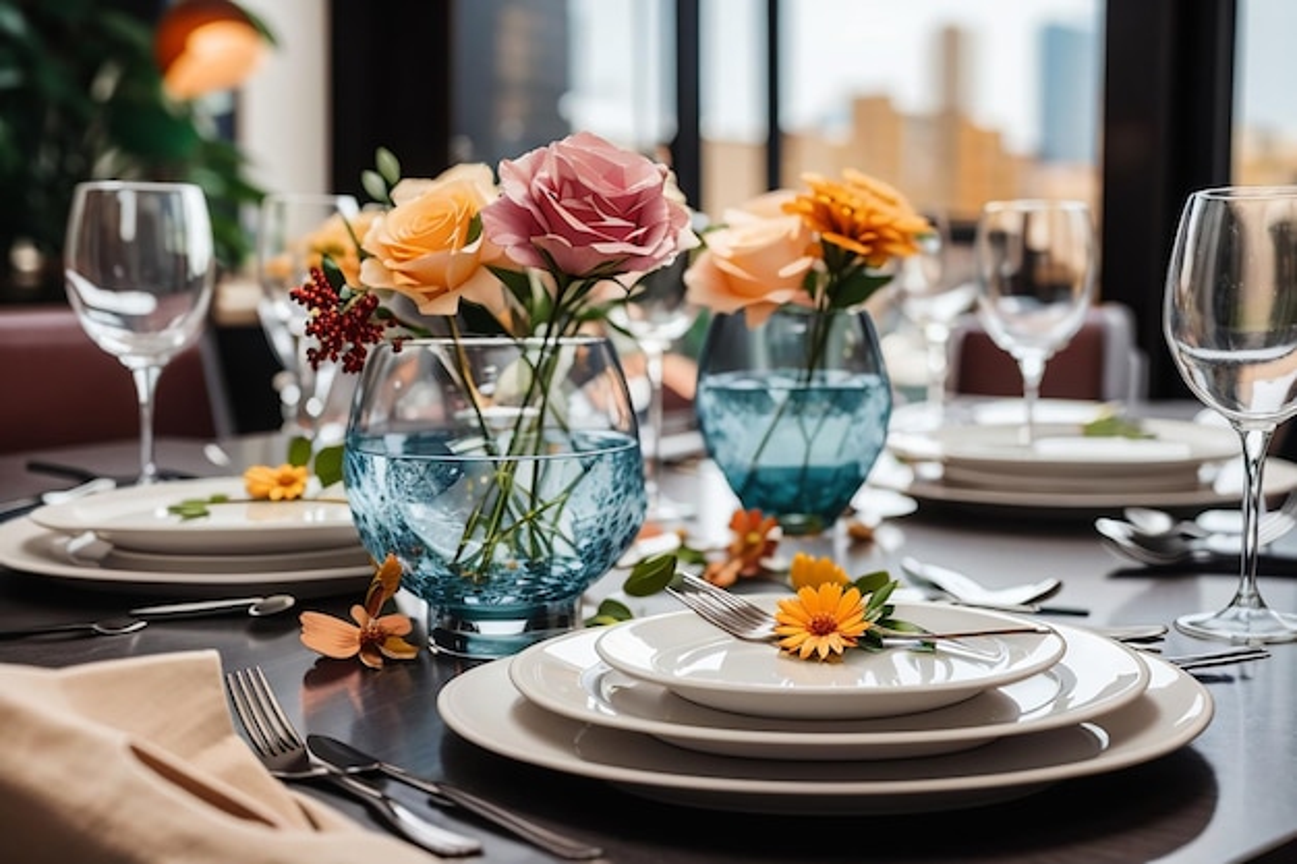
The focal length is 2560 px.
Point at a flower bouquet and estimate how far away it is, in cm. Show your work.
Position in the image: (496, 382)
Endpoints: (471, 655), (521, 158)
Span in pixels = sqrt((521 - 471)**2 + (655 - 158)**2) = 500 px
True span ~ 23.6 cm
Distance from the camera = focal length * true span / span in pixels = 2560 * 23.6 / 500 = 120.8 cm
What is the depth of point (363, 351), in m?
1.240
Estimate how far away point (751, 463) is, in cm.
154.0
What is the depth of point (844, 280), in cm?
150.8
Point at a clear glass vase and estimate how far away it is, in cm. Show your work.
Position in the image: (494, 479)
Endpoints: (473, 338), (519, 649)
Span in pixels = sqrt((519 - 473)**2 + (649 - 338)**2) = 314 px
True span ~ 14.7 cm
Distance from the camera = focal length * true span / span in pixels = 2560 * 14.7 / 314 = 119.8 cm
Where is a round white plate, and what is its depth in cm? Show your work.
Position in the image: (823, 782)
Endpoints: (444, 720), (1184, 744)
Span in pixels = sqrt((1184 - 444)**2 + (744 - 720)**2) = 740 px
True span ~ 27.8 cm
Distance from the camera = focal length * true span / span in pixels = 2560 * 27.8 / 740 = 96.2 cm
